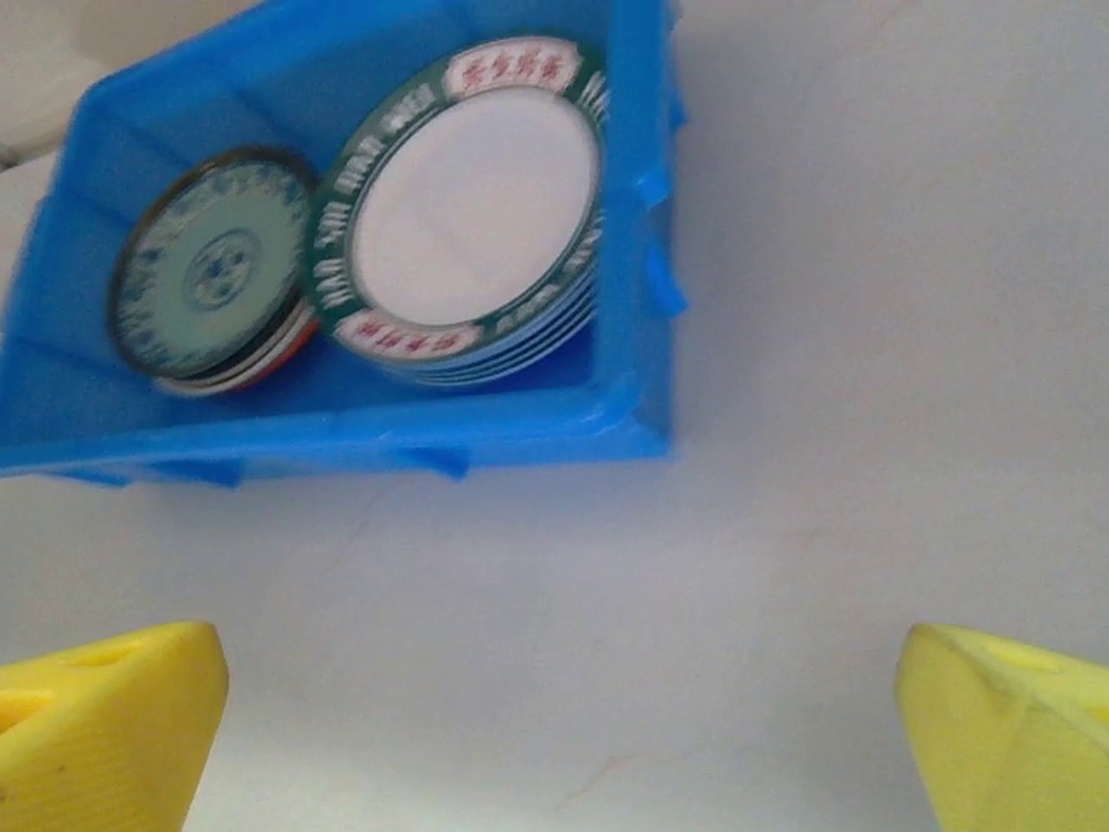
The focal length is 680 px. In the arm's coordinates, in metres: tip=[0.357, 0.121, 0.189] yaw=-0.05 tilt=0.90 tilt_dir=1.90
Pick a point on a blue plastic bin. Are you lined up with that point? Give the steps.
Blue plastic bin: pixel (290, 73)
Where the gripper would land if lowered vertically: (767, 663)
Error right in the picture ≈ -0.215 m
Error up in the picture ≈ 0.305 m
Picture right, in the arm's axes = (cos(yaw), sin(yaw)) = (cos(-0.05), sin(-0.05)) = (0.999, -0.050)
Picture up, in the arm's axes = (-sin(yaw), cos(yaw)) = (0.050, 0.999)
Move = error right * picture right + error up * picture up = -0.215 * (0.999, -0.050) + 0.305 * (0.050, 0.999) = (-0.200, 0.315) m
New position = tip + move = (0.357, 0.121) + (-0.200, 0.315) = (0.157, 0.436) m
Length of the move = sqrt((-0.200)^2 + 0.315^2) = 0.373 m
Lined up (within 0.02 m)? 0.373 >= 0.02, so no
